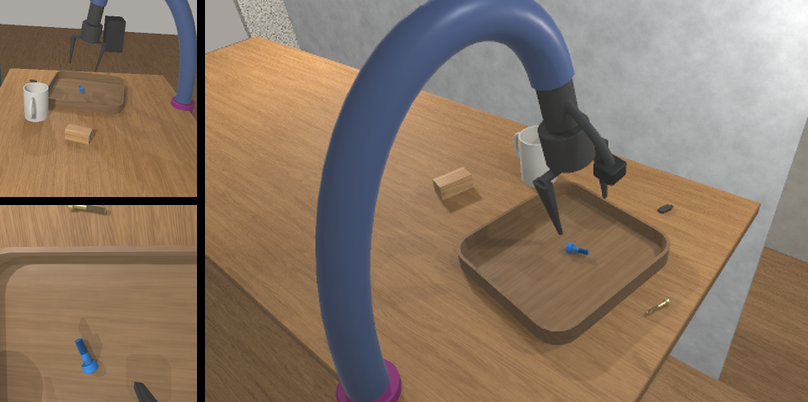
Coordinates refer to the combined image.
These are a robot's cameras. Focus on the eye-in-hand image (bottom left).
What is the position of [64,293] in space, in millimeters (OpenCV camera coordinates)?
(-42, -13, 240)

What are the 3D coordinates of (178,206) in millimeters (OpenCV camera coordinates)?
(88, -107, 221)

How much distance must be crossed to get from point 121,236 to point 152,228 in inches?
1.40

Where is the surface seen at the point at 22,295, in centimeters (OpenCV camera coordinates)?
(-9.9, -1.0, 24.6)

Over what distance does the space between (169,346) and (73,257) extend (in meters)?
0.155

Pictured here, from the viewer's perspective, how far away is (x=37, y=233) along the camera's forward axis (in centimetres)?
23.8

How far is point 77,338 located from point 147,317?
90 millimetres

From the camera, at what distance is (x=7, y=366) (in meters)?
0.259

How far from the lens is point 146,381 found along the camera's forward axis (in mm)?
243

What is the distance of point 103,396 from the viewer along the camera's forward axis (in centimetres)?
25.1

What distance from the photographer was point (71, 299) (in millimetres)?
241

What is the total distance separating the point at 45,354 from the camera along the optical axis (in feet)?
0.825

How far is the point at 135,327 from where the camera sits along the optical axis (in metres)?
0.237

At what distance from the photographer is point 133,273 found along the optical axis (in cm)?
23.1

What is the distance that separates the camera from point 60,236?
236mm

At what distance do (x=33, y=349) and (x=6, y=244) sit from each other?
5.55 inches

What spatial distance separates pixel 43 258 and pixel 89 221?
0.072 m

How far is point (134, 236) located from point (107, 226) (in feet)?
0.112
